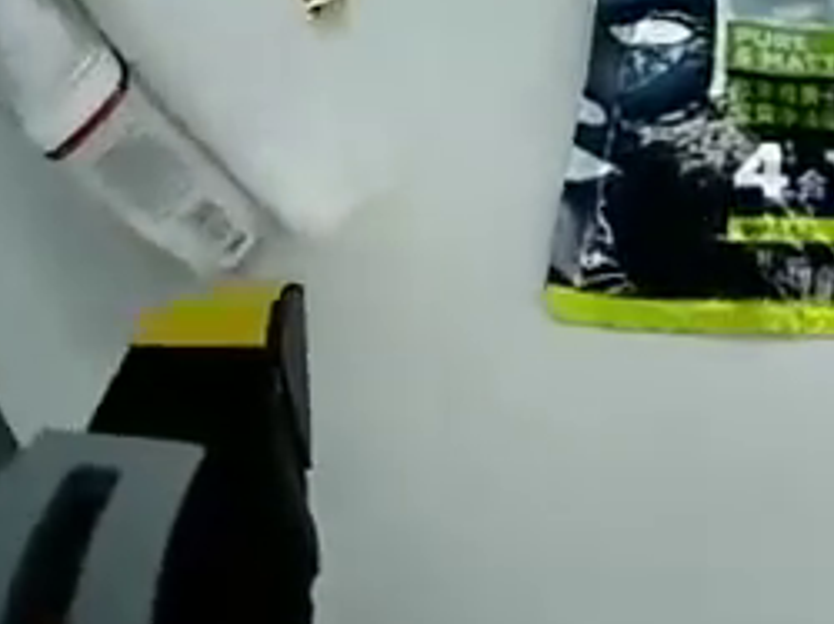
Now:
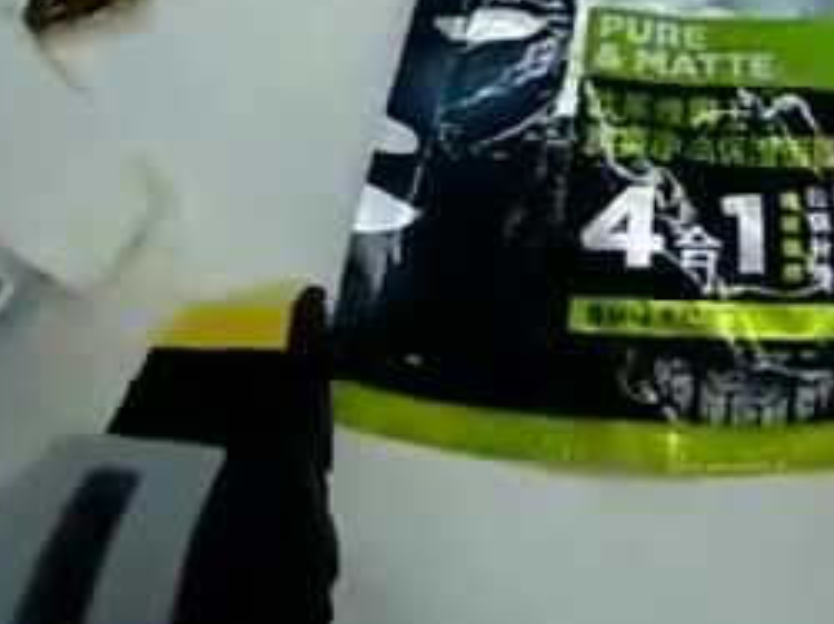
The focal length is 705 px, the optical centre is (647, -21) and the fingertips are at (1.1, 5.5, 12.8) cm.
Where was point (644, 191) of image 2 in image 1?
[773, 147]
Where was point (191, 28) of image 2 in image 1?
[391, 28]
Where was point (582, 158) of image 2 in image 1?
[730, 126]
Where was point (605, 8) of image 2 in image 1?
[737, 22]
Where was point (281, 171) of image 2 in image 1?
[492, 138]
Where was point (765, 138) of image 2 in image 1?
out of view
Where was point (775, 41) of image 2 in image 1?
out of view
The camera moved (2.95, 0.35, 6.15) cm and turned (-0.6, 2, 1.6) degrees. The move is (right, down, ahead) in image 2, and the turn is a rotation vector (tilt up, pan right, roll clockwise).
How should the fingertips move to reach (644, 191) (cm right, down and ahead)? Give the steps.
In image 1: (773, 147)
Lens distortion: small
With the camera's turn undone = (773, 147) rotated by (0.6, -2, -1.6) degrees = (752, 135)
Shift in x = 752 − 644 = 108 px
Pixels from centre = 752 − 647 = 105 px
Depth = (focal length × move right − pixels from centre × move ahead) / shift = (705 × 2.95 − 105 × 6.15) / 108 = (2079.75 − 645.75) / 108 = 1434 / 108 = 13.3 cm
Right of the camera = (x − centre x) × depth / focal length = (644 − 647) × 13.3 / 705 = -0.1 cm
Down from the camera = (y − centre y) × depth / focal length = (191 − (-21)) × 13.3 / 705 = 4.0 cm
From the fingertips = (right, down, depth) − fingertips = (-0.1, 4.0, 13.3) − (1.1, 5.5, 12.8) = (-1.2, -1.5, 0.5) cm
Would the fingertips close on that exact spot? maybe
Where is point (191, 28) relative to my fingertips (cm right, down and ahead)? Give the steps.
In image 1: (391, 28)
Lens distortion: too large to triangulate
Depth by eye ≈ 16.0 cm
Right of the camera ≈ -12.2 cm
Down from the camera ≈ 1.3 cm
From the fingertips = (right, down, depth) − fingertips = (-12.2, 1.3, 16.0) − (1.1, 5.5, 12.8) = (-13.3, -4.2, 3.2) cm
Would the fingertips close on that exact spot? no
